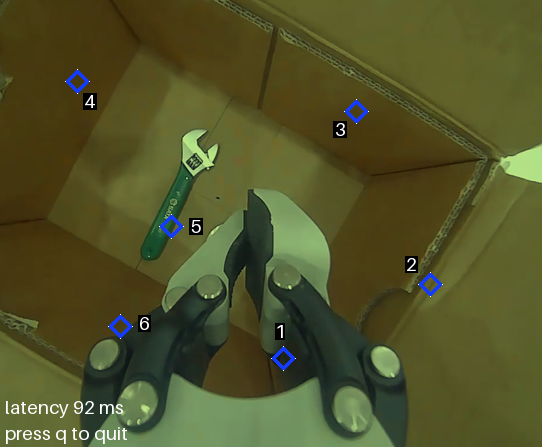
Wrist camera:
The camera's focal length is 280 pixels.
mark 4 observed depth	23.4 centimetres.
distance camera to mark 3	19.9 centimetres.
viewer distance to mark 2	16.9 centimetres.
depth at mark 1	9.2 centimetres.
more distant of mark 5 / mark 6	Mark 5.
